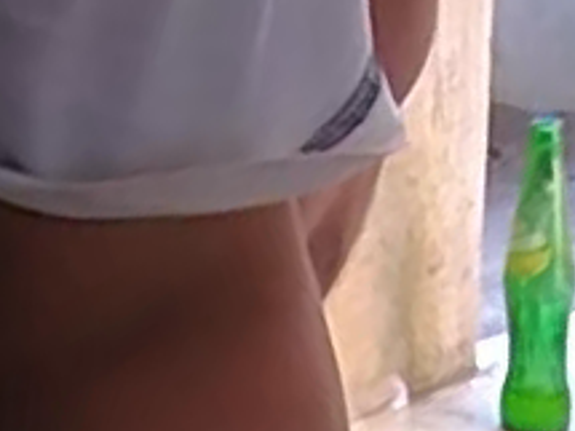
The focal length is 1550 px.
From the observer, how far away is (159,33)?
1.096 ft

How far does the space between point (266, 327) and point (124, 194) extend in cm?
5.8

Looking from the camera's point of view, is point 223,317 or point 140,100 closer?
point 140,100

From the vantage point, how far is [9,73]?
32.2 centimetres

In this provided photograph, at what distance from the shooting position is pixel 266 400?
0.370 meters

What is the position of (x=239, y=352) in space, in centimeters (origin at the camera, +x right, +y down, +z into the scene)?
(-1.1, 3.3, 37.1)

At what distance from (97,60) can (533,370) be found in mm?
852

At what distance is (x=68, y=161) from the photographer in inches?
13.12

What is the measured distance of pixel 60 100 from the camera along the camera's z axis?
1.075 feet

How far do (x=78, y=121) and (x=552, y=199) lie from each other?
2.582ft

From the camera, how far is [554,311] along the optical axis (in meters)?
1.115

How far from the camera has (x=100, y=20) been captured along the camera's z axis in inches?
12.71

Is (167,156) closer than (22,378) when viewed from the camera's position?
Yes

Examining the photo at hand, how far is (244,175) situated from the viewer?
348 millimetres

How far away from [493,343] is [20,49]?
3.424ft

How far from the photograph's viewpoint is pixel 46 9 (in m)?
0.314

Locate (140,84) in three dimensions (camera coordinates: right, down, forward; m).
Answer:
(-0.031, -0.028, 0.335)

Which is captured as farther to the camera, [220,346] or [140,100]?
[220,346]

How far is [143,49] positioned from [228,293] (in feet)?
0.226

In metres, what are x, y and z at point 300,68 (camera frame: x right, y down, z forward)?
(0.003, -0.034, 0.356)

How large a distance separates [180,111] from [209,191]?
0.063ft
